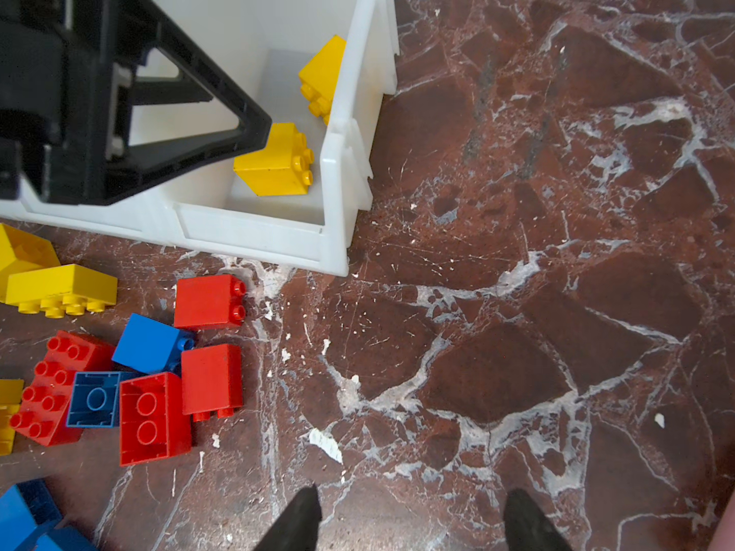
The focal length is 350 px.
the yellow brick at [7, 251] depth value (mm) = 235
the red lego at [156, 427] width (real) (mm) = 37
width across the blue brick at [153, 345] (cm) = 4.2
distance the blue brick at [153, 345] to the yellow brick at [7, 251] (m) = 0.120
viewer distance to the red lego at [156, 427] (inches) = 8.3
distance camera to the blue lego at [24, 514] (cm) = 21.4
